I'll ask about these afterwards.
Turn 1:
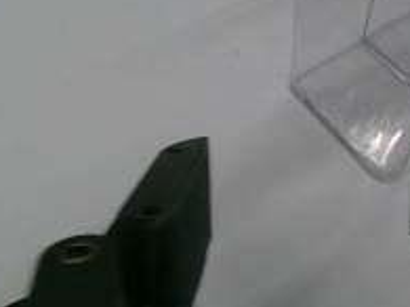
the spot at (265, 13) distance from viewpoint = 0.210 m
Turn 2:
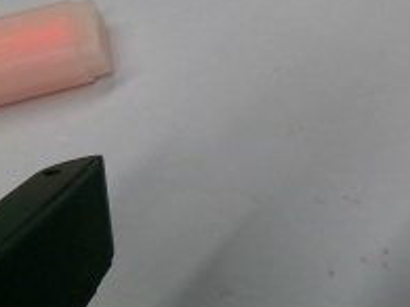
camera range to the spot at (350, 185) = 0.124 m
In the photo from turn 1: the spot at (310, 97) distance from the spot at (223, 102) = 0.034 m
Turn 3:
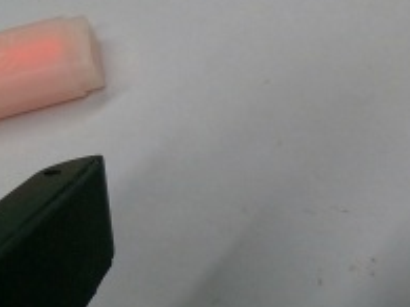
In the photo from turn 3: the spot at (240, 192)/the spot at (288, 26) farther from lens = The spot at (288, 26)
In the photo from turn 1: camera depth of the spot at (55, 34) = 0.216 m
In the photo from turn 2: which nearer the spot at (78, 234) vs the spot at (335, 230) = The spot at (78, 234)
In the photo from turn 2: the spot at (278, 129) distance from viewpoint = 0.136 m
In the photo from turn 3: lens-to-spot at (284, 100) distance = 0.144 m
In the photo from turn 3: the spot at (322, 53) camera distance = 0.148 m
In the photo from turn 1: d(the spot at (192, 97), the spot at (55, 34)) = 0.073 m
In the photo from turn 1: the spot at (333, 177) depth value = 0.159 m
